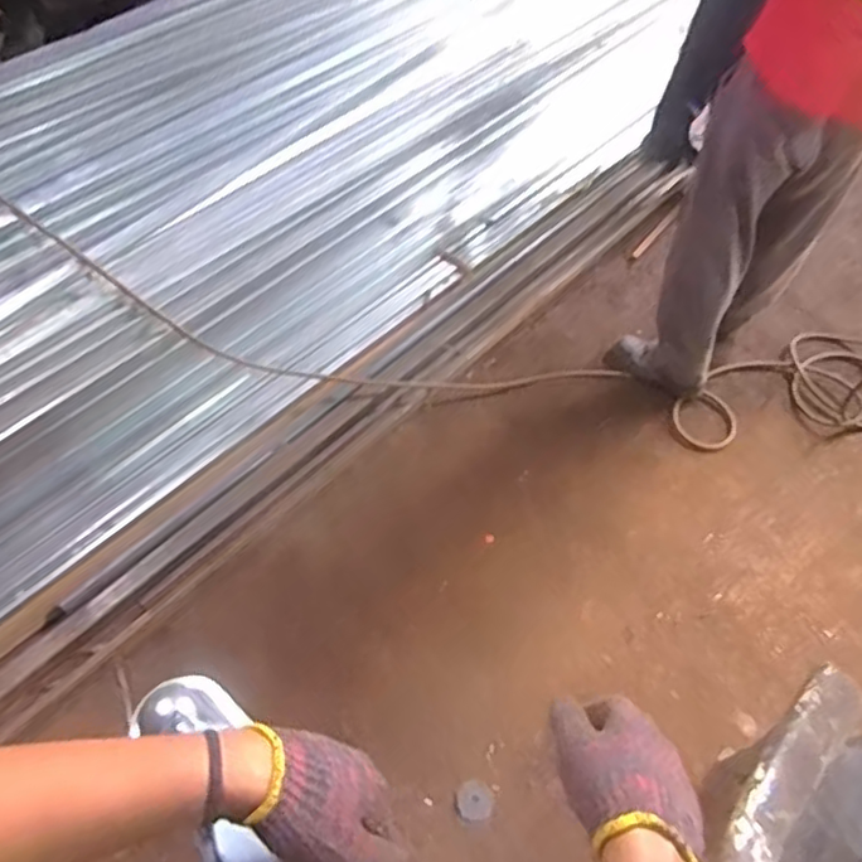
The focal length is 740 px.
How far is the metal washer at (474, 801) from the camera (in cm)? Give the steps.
Edges: (473, 779), (473, 823)
Physical size ≈ 8.5 cm
Apparent size = 823 - 779 = 44 px
Depth = focal length · physical size / apparent size = 740 · 8.5 / 44 = 143.0 cm
